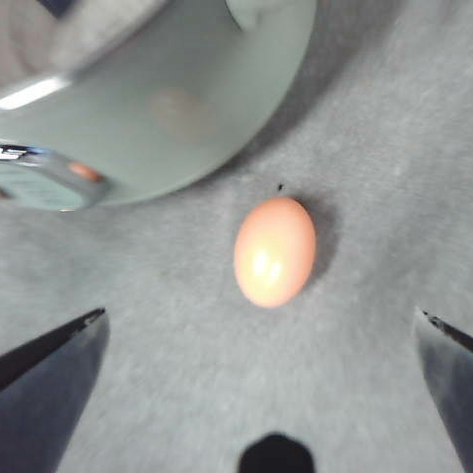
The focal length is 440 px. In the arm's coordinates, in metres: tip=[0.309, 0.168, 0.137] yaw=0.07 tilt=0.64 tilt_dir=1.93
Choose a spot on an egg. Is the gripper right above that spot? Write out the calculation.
Egg: at (275, 245)
Spot straight below the gripper: (313, 331)
Gap right in the picture ≈ -0.014 m
Gap up in the picture ≈ 0.041 m
Picture right, in the arm's axes = (cos(yaw), sin(yaw)) = (cos(0.07), sin(0.07)) = (0.998, 0.070)
Picture up, in the arm's axes = (-sin(yaw), cos(yaw)) = (-0.070, 0.998)
Move = gap right * picture right + gap up * picture up = -0.014 * (0.998, 0.070) + 0.041 * (-0.070, 0.998) = (-0.017, 0.040) m
Goal = tip + move = (0.309, 0.168) + (-0.017, 0.040) = (0.292, 0.208) m
Distance to move = sqrt((-0.017)^2 + 0.040^2) = 0.043 m
Lined up (within 0.02 m)? 0.043 >= 0.02, so no
